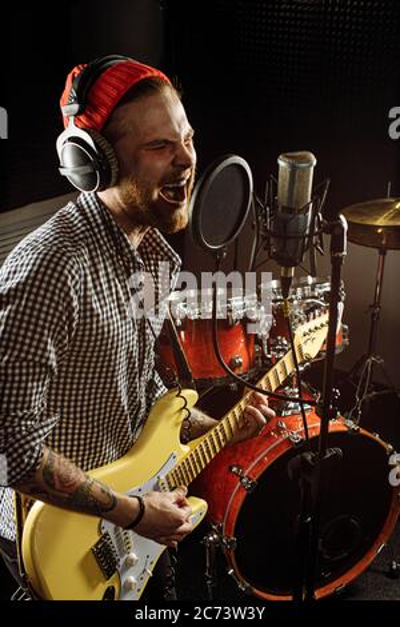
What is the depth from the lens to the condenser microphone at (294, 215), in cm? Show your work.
Edges: (297, 151), (283, 298)
Real size across the view ≈ 32.9 cm
Size in pixels = √((297 - 283)² + (298 - 151)²) = 148 px
Focal length ≈ 670 px
Depth = focal length · real size / size in pixels = 670 · 32.9 / 148 = 148.9 cm
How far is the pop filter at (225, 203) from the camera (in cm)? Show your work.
Edges: (237, 155), (205, 249)
Real size across the view ≈ 20.3 cm
Size in pixels = √((237 - 205)² + (249 - 155)²) = 99 px
Depth = focal length · real size / size in pixels = 670 · 20.3 / 99 = 137.4 cm
